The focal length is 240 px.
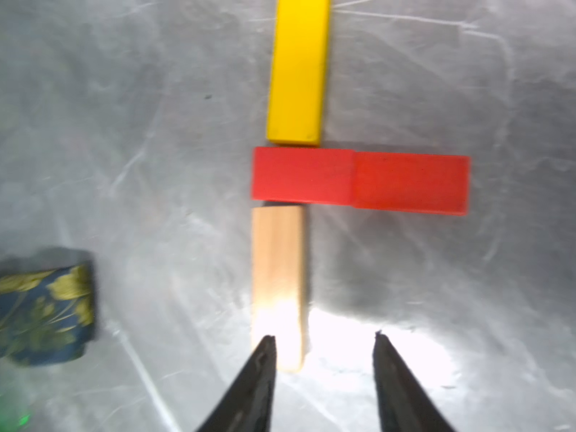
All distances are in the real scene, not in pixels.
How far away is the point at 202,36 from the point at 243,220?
4.71 inches

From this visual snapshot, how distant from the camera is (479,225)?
0.126 m

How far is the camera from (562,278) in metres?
0.115

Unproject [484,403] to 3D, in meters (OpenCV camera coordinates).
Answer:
(0.111, 0.099, 0.126)

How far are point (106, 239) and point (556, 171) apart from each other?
28.8cm

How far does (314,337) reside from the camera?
151 millimetres

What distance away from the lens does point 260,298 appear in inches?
5.68

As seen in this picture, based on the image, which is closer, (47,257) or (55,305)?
(55,305)

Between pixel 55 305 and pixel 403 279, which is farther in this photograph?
pixel 55 305

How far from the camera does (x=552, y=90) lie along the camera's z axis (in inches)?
4.53

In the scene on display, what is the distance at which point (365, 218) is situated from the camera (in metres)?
0.142

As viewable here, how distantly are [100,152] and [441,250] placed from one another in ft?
0.786

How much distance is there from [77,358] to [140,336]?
1.55 inches

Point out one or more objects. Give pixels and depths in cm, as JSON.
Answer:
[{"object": "yellow bar", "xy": [298, 71], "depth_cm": 13.8}, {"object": "plain wood bar", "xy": [277, 276], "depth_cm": 14.2}]

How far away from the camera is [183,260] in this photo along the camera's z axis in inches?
6.86

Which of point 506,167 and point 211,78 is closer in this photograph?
point 506,167

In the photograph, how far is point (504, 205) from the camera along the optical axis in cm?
12.2

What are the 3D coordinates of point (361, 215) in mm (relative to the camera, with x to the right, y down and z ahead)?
(45, -1, 142)
